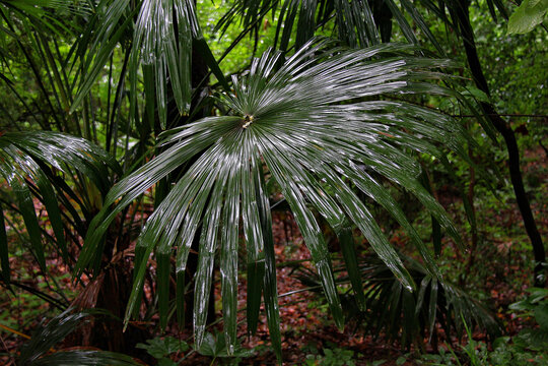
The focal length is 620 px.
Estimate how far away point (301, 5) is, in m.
1.68
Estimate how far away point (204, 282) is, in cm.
112.3
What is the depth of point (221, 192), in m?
1.19
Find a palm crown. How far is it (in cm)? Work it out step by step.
Pixel: (306, 165)
Opposite edges: (78, 268), (450, 64)
Size in pixels = sqrt((450 - 78)^2 + (268 - 64)^2) = 424 px
True size ≈ 85.0 cm
Distance = focal length * true size / size in pixels = 620 * 85.0 / 424 = 124.3 cm
